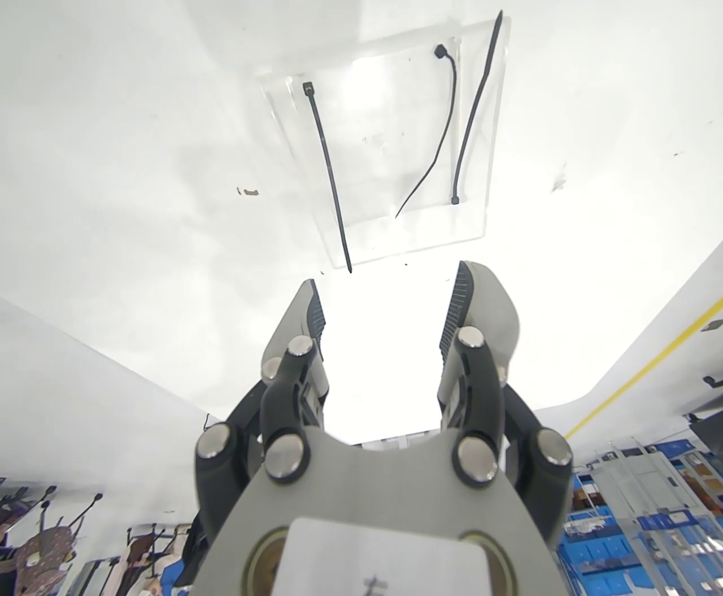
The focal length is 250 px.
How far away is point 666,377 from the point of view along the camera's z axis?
6.986 ft

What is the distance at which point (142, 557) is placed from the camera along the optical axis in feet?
10.428

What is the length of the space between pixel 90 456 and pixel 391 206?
315.2 cm

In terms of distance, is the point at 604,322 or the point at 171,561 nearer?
the point at 604,322

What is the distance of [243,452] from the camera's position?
6.9cm

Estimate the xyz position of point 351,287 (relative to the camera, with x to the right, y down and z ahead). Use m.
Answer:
(-0.027, 0.008, 0.218)

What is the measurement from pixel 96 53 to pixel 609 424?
4064 mm

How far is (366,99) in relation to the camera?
0.429ft

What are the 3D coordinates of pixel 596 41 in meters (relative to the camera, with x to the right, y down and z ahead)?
(0.107, -0.119, 0.126)

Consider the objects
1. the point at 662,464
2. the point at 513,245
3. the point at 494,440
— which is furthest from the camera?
the point at 662,464

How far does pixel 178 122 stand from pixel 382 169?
10.7 centimetres

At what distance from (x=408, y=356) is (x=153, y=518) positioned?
5.114 meters

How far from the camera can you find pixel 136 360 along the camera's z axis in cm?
24.9

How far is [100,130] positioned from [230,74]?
0.240ft

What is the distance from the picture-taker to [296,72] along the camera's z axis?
0.120 m

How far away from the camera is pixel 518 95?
13.8cm

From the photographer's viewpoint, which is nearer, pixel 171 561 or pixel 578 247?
pixel 578 247

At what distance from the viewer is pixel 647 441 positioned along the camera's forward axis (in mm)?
3305

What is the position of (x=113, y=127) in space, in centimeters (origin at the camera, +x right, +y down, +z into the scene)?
(-13.4, -7.6, 12.5)

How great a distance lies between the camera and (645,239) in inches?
8.60

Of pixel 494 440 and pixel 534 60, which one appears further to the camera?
pixel 534 60

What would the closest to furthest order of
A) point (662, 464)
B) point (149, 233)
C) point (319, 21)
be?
point (319, 21) < point (149, 233) < point (662, 464)
